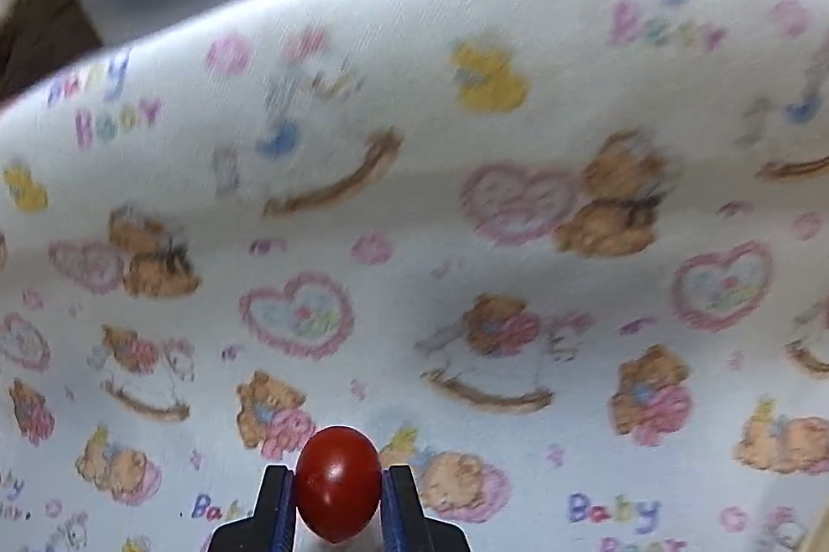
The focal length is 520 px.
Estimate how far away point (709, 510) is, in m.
0.126
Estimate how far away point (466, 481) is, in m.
0.161
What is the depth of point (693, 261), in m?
0.118
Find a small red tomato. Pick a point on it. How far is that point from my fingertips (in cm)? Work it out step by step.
Where the fingertips would meet: at (342, 489), depth ~ 12.9 cm
Small red tomato: at (339, 476), depth ~ 11.8 cm
Forward = object depth - fingertip depth = 11.8 - 12.9 = -1.1 cm
Right of the fingertips ~ -0.1 cm
Down from the fingertips ~ -0.6 cm
Total distance = sqrt(forward**2 + right**2 + down**2) = sqrt((-1.1)**2 + (-0.1)**2 + (-0.6)**2) = 1.3 cm
